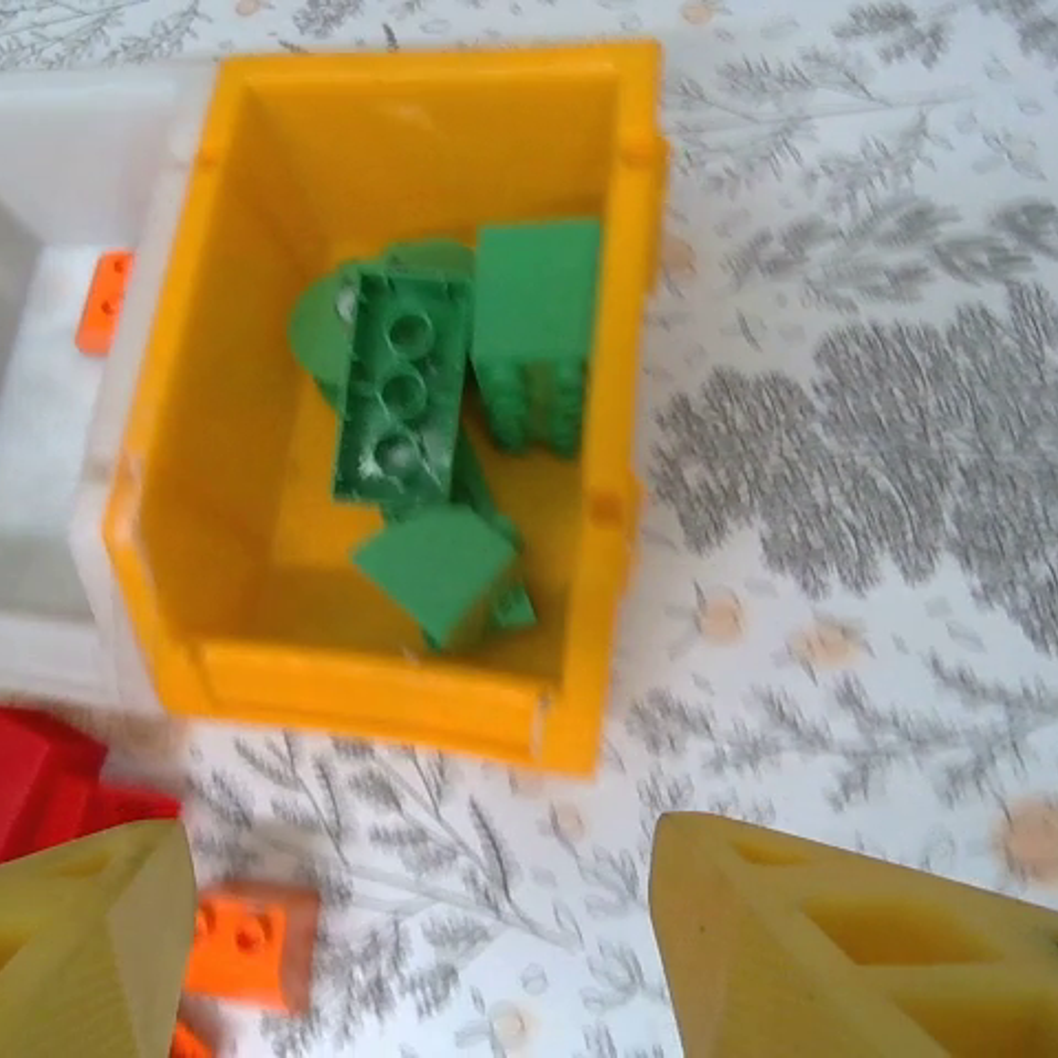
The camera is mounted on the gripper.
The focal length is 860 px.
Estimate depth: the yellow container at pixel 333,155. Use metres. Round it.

0.25

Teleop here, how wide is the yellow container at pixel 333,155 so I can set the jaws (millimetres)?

119

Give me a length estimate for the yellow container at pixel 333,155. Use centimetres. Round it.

18

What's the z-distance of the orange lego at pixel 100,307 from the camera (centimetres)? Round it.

30

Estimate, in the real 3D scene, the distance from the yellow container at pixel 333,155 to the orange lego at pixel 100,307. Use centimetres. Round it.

10

